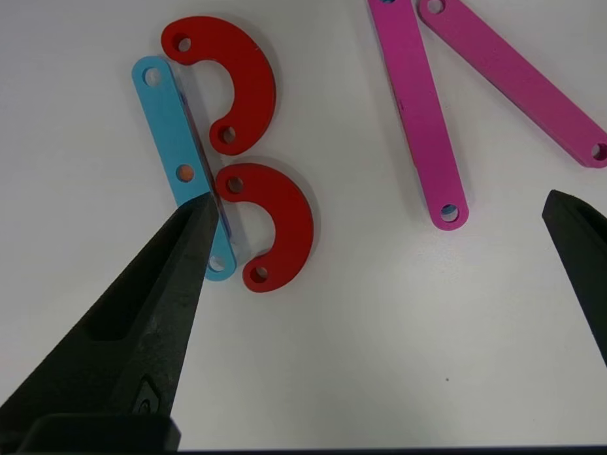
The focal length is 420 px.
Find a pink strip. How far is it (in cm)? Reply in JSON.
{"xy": [455, 24], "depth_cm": 20.8}
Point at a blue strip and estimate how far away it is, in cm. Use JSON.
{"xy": [162, 102], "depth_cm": 21.2}
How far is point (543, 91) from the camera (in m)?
0.212
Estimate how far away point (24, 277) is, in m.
0.243
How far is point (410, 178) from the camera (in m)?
0.226
